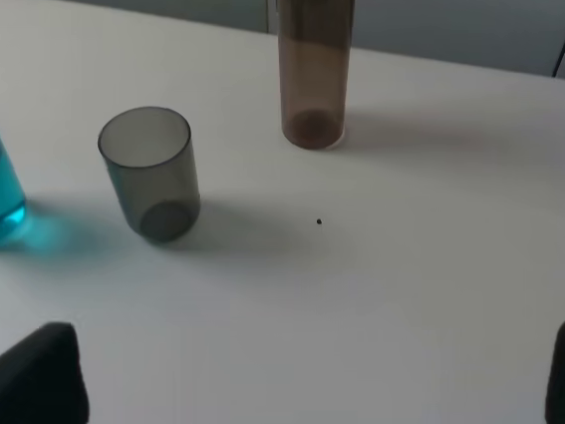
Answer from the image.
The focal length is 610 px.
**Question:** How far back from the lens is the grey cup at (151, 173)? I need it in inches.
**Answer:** About 15.6 in

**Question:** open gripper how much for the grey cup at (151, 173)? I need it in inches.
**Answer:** About 2.2 in

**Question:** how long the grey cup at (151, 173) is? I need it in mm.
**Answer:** About 98 mm

